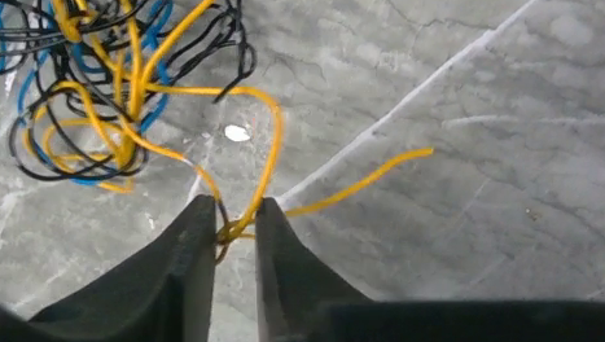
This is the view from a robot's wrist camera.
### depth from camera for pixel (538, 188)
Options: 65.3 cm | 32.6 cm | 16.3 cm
16.3 cm

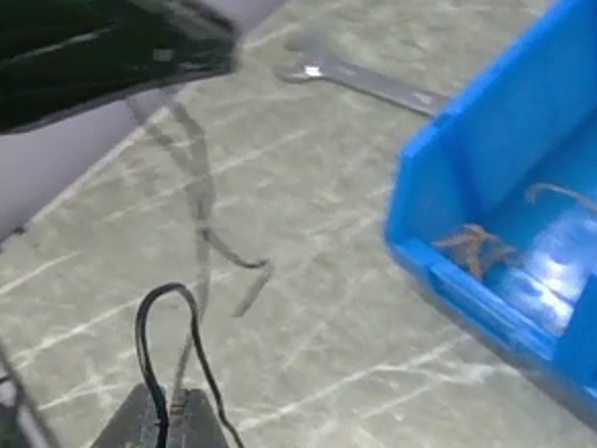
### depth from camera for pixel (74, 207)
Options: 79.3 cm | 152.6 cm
79.3 cm

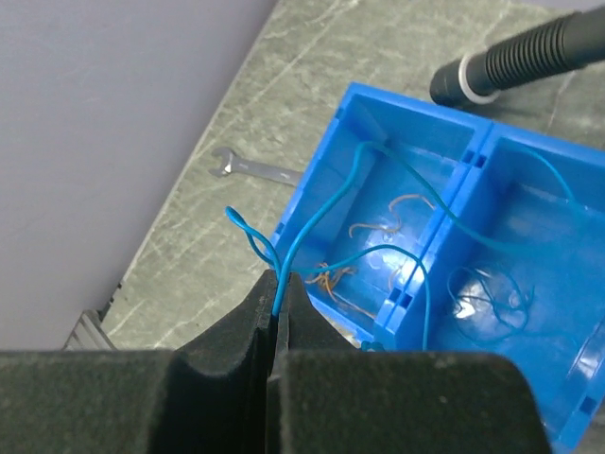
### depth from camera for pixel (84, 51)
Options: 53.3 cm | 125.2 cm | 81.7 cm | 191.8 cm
53.3 cm

